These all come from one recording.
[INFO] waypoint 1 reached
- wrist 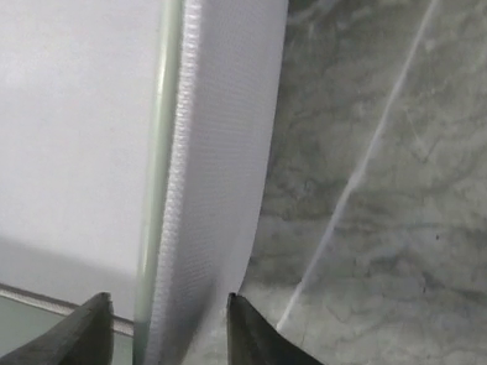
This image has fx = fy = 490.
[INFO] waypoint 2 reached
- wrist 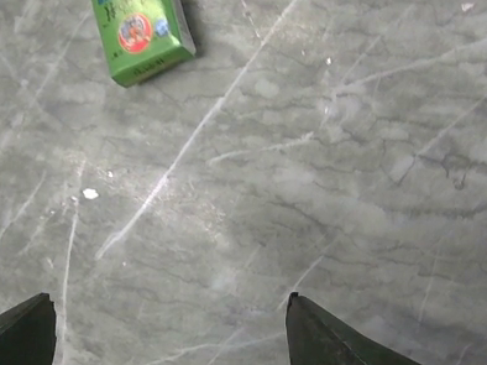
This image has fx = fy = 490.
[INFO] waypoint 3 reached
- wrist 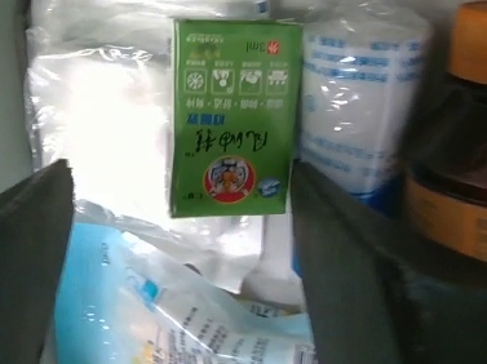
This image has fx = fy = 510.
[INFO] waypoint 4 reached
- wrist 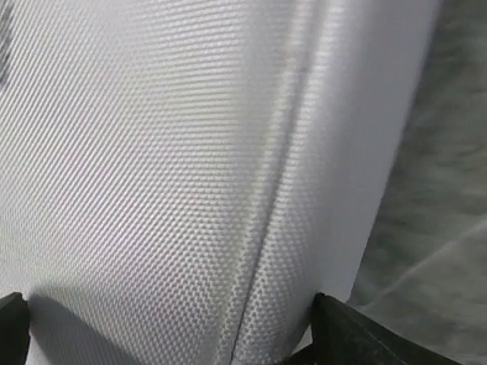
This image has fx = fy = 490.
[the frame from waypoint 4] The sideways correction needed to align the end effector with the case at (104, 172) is 17 mm left.
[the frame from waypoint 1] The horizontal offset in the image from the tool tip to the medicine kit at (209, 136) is 10 mm right.
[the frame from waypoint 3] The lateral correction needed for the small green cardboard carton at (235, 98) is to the right.
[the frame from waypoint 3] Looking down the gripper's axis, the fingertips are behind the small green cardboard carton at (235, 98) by 10 mm.
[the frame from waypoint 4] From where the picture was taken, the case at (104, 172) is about 130 mm away.
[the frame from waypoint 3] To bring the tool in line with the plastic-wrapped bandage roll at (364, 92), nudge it right.
